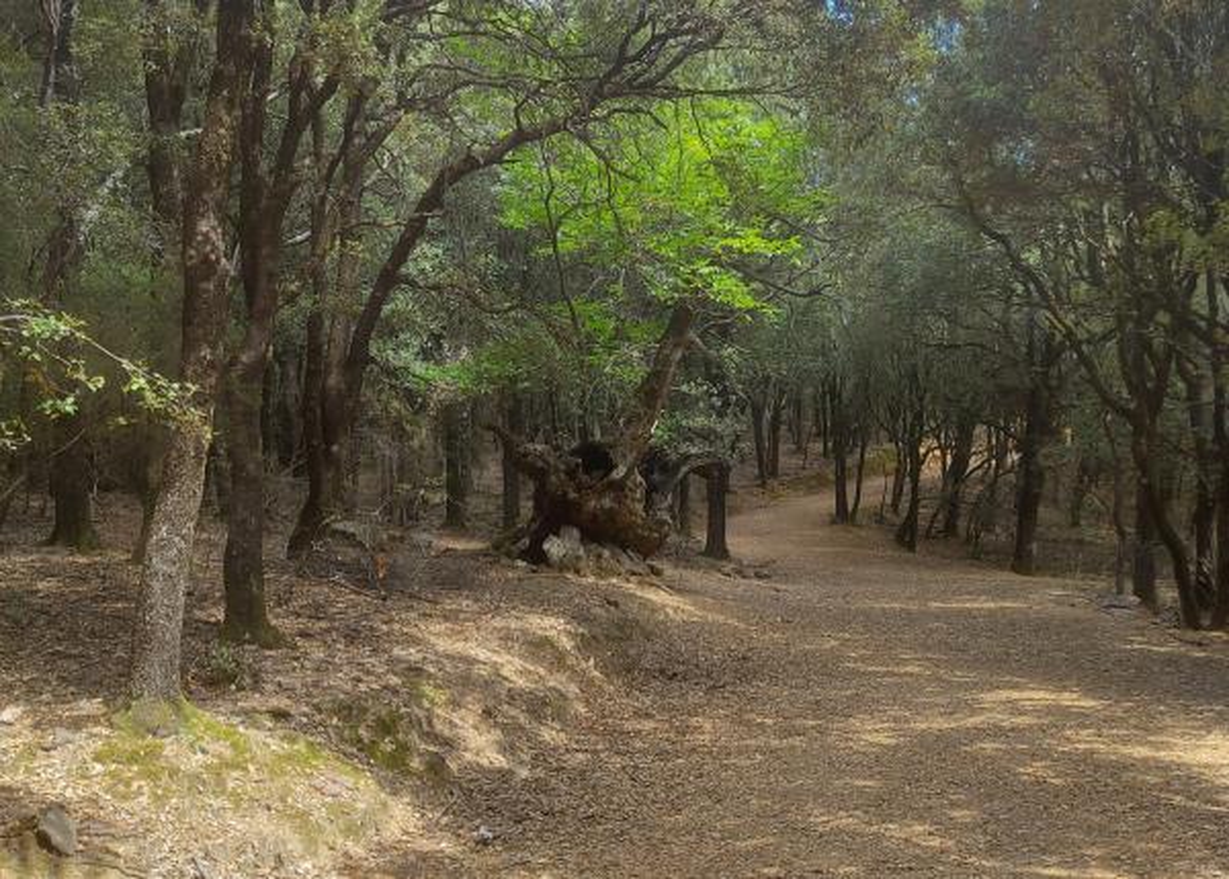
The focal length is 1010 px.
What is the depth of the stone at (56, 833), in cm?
482.0
